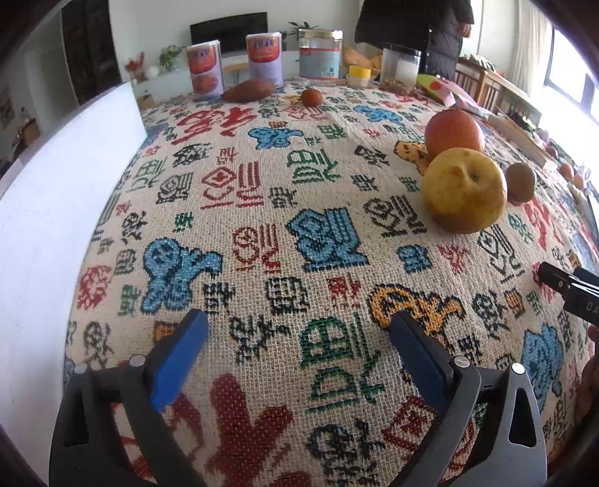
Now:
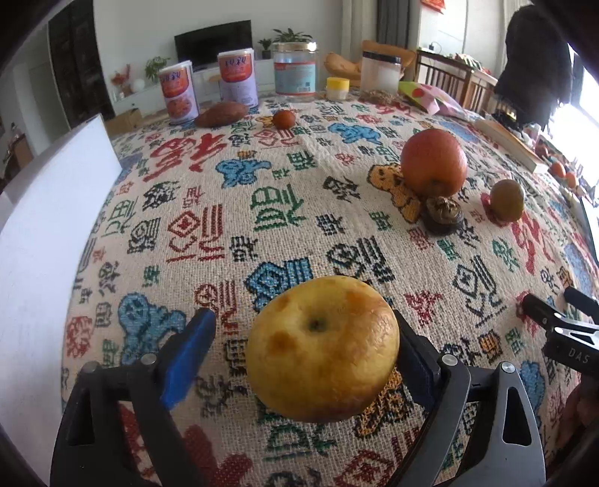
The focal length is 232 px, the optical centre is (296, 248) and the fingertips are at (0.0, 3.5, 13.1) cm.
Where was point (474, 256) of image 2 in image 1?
[493, 224]
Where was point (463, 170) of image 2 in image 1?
[481, 146]
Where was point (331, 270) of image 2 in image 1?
[369, 219]
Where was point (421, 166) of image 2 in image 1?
[444, 141]
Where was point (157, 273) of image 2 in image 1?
[191, 219]
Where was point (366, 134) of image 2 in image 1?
[389, 116]
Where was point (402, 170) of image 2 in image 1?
[425, 145]
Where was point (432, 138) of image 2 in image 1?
[454, 117]
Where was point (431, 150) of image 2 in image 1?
[453, 126]
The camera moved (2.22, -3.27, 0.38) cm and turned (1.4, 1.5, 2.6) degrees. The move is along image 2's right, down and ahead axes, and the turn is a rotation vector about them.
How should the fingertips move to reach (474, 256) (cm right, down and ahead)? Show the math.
Match in image 1: (493, 224)
Lens distortion: too large to triangulate
Depth by eye ≈ 15.4 cm
Right of the camera ≈ 15.1 cm
Down from the camera ≈ 0.7 cm
Offset = (right, down, depth) − fingertips = (15.1, 0.7, 15.4) − (0.0, 3.5, 13.1) = (15.1, -2.8, 2.3) cm
Between the fingers? no
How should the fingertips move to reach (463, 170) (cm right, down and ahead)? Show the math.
Match in image 1: (481, 146)
Lens distortion: too large to triangulate
Depth by eye ≈ 15.4 cm
Right of the camera ≈ 14.5 cm
Down from the camera ≈ -6.8 cm
Offset = (right, down, depth) − fingertips = (14.5, -6.8, 15.4) − (0.0, 3.5, 13.1) = (14.5, -10.3, 2.3) cm
Between the fingers? no
